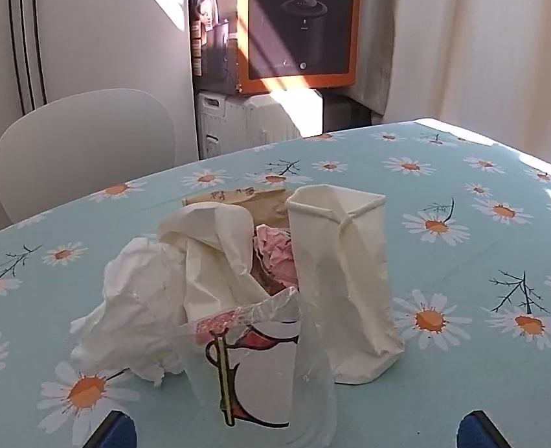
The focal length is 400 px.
the crumpled tissue at (x=128, y=316) camera range: 16.5 centimeters.
the spot at pixel (x=70, y=410) depth (from camera): 17.4 centimeters.
depth to the spot at pixel (x=348, y=270): 18.0 centimeters.
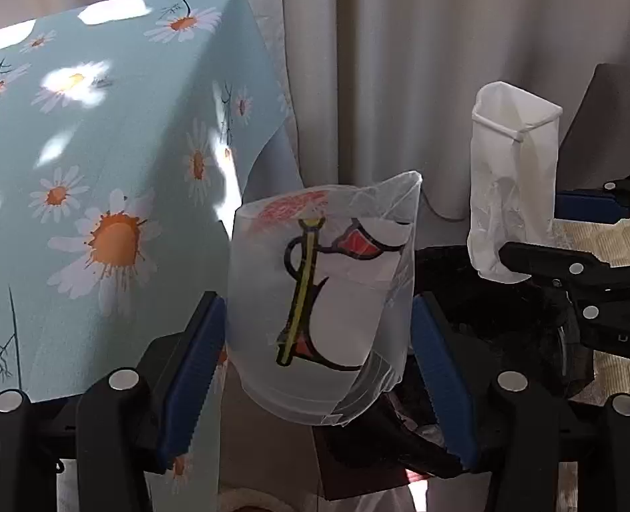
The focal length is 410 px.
the spot at pixel (x=159, y=407) camera range: 7.5 centimeters.
the plastic cup at (x=324, y=298) depth (from camera): 10.3 centimeters.
depth to the spot at pixel (x=355, y=122): 84.0 centimeters.
